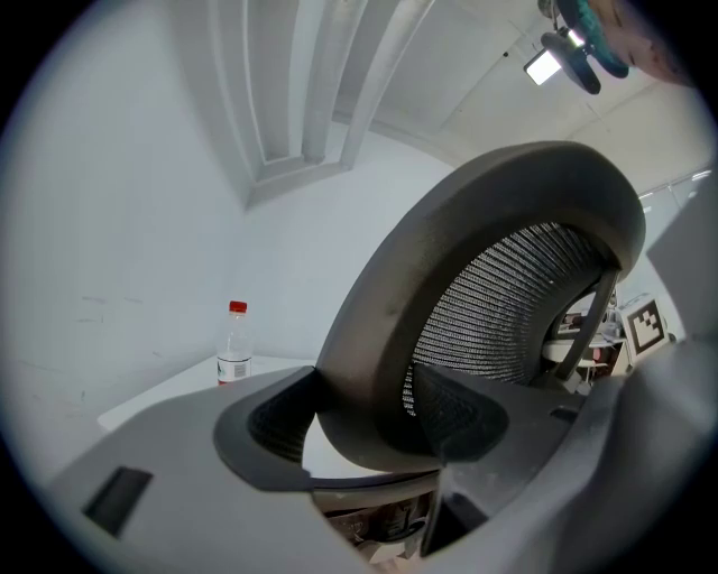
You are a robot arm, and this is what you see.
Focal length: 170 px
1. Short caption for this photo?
Fisheye view of a gripper near a mesh chair
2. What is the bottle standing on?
A white table
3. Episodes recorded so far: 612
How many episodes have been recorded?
612 episodes
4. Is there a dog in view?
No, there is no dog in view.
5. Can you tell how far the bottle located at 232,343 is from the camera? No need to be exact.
24 centimeters
